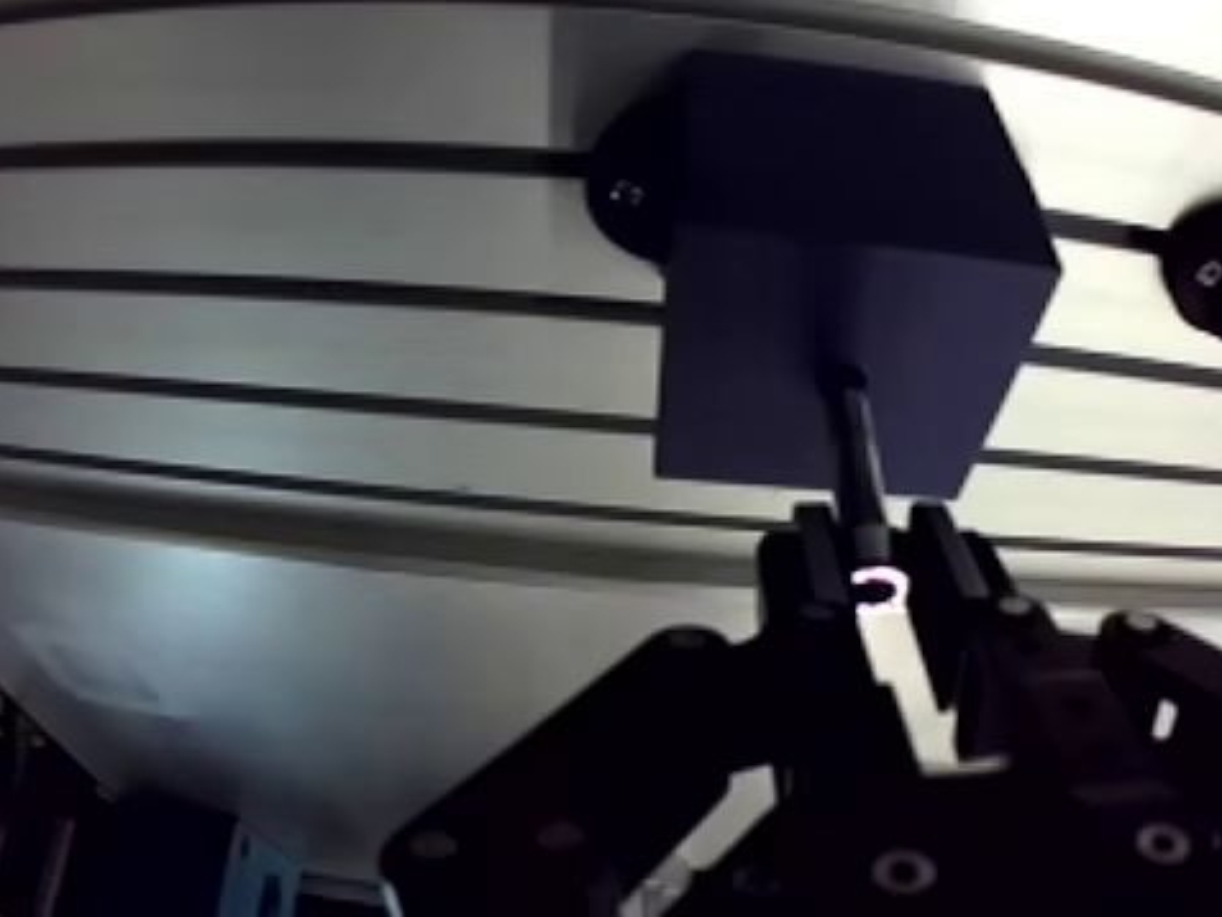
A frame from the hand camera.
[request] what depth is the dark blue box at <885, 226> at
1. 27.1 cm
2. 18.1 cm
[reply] 2.
